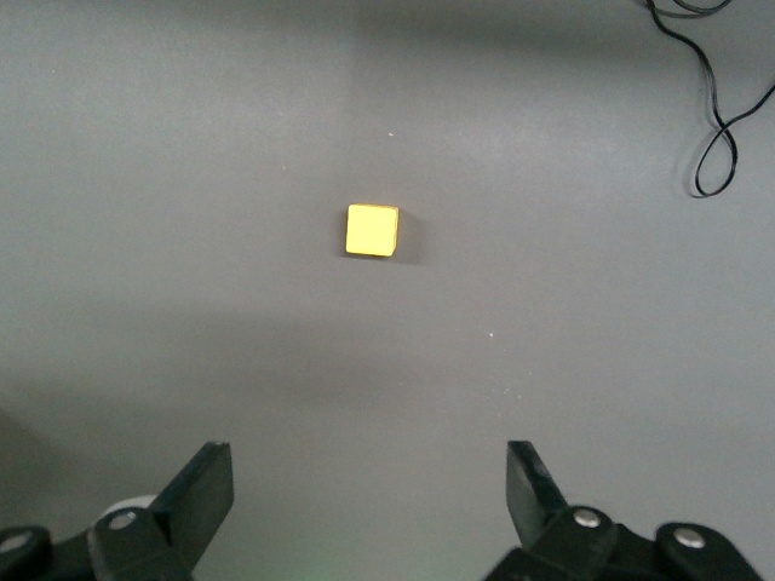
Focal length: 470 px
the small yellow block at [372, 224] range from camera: 49 centimeters.
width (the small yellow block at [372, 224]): 5 centimeters.
